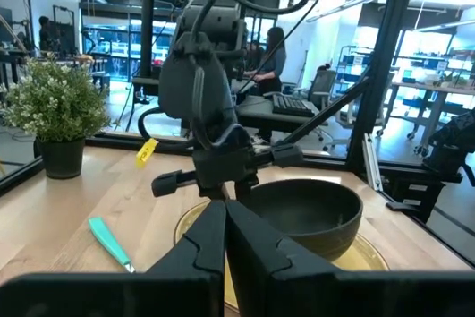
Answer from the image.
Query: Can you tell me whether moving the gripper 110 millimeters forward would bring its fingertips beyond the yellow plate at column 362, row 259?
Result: no
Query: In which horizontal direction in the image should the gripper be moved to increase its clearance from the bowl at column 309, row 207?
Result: left
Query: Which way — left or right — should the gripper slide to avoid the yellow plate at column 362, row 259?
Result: left
